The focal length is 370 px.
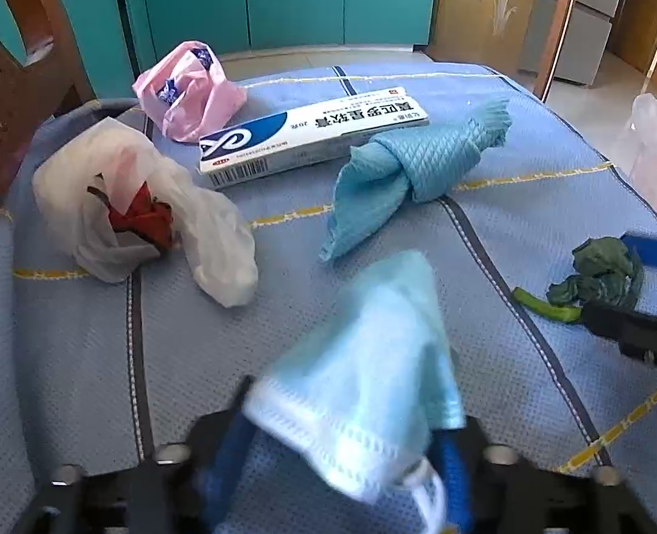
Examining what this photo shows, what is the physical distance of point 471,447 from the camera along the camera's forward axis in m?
0.080

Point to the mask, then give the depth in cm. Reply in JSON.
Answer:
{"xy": [372, 368], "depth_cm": 8.7}

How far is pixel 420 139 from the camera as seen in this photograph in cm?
17.0

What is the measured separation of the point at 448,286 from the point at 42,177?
18.7 cm

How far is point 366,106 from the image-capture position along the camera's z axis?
204mm

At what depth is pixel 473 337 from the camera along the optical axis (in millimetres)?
140

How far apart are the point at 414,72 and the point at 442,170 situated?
19.1 centimetres

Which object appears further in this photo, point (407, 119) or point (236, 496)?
point (407, 119)

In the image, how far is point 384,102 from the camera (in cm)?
20.6

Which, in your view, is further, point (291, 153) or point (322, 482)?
point (291, 153)

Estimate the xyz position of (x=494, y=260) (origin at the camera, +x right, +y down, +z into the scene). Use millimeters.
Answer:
(79, -4, 165)

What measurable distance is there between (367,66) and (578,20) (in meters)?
1.902

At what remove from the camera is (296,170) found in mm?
208

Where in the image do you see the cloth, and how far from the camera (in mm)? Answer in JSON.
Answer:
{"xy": [48, 386], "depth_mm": 121}

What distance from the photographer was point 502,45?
1.054 m

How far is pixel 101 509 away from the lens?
5.8 centimetres

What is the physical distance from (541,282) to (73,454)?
0.216 metres

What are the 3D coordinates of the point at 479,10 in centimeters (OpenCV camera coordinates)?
(56.9, -100.0, 109.8)

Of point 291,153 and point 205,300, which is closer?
point 205,300
